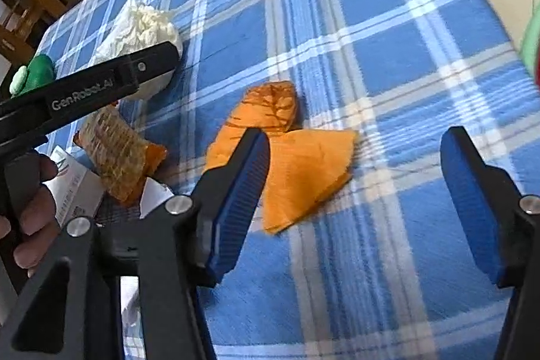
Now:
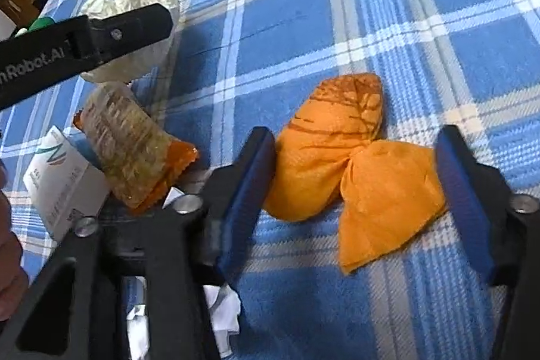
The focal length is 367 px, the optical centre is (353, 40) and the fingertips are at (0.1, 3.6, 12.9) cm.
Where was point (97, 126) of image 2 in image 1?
[92, 140]
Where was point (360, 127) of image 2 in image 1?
[274, 122]
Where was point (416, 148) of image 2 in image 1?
[320, 135]
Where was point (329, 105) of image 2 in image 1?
[251, 106]
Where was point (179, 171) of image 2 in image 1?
[154, 168]
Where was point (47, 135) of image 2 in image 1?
[53, 153]
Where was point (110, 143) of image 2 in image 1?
[103, 152]
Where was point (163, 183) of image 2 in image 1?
[144, 179]
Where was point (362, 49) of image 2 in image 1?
[287, 61]
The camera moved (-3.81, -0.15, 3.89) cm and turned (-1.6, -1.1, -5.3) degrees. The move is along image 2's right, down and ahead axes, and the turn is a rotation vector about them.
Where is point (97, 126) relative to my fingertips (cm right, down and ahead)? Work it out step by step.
Match in image 1: (92, 140)
Lens distortion: too large to triangulate
Depth by eye ~ 16.2 cm
Right of the camera ~ -14.1 cm
Down from the camera ~ 4.7 cm
Offset = (right, down, depth) - fingertips = (-14.1, 4.7, 16.2) - (0.1, 3.6, 12.9) = (-14.2, 1.1, 3.3) cm
Would the fingertips close on that exact spot? no
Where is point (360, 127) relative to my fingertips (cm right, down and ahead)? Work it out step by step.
Match in image 1: (274, 122)
Lens distortion: small
Without the rotation = (274, 122) rotated by (1.6, 1.1, 5.3) degrees = (275, 104)
Shift in x = 275 - 360 = -85 px
Pixels from centre = 275 - 353 = -78 px
Depth = (focal length * move right - pixels from centre * move ahead) / shift = (367 * (-3.81) - (-78) * 3.89) / (-85) = (-1398.27 - (-303.42)) / (-85) = -1094.85 / (-85) = 12.9 cm
Right of the camera = (x - centre x) * depth / focal length = (360 - 353) * 12.9 / 367 = 0.2 cm
Down from the camera = (y - centre y) * depth / focal length = (127 - 40) * 12.9 / 367 = 3.1 cm
Offset = (right, down, depth) - fingertips = (0.2, 3.1, 12.9) - (0.1, 3.6, 12.9) = (0.1, -0.5, 0.0) cm
Would the fingertips close on that exact spot? yes
